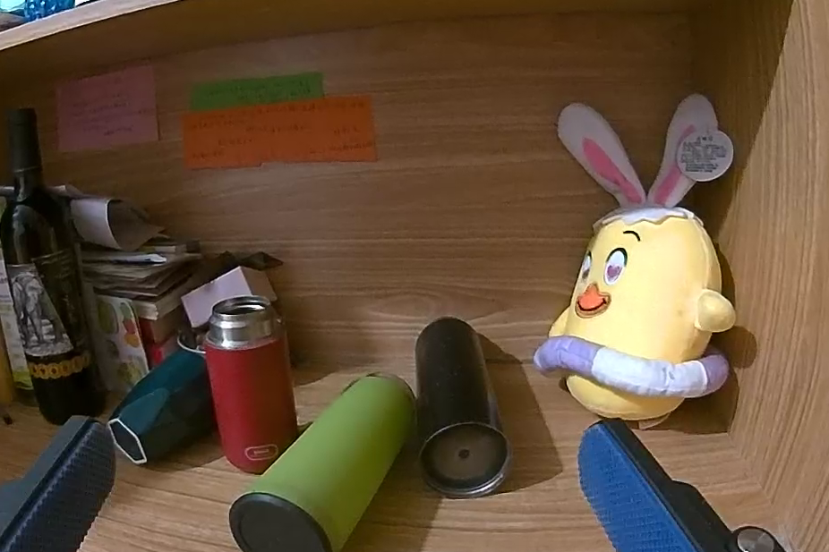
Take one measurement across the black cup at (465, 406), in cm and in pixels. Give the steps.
True size ≈ 5.6 cm
Edge pixels: (418, 411), (497, 404)
Size in the image = √((497 − 418)² + (411 − 404)²) = 79 px
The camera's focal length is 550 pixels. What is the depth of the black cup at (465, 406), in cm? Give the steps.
Depth = focal length × true size ÷ size in the image = 550 × 5.6 ÷ 79 = 39.0 cm
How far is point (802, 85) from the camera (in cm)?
23.9
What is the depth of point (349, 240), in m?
0.554
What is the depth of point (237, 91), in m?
0.537
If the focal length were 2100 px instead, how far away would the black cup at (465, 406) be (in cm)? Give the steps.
Depth = focal length × true size ÷ size in the image = 2100 × 5.6 ÷ 79 = 148.9 cm
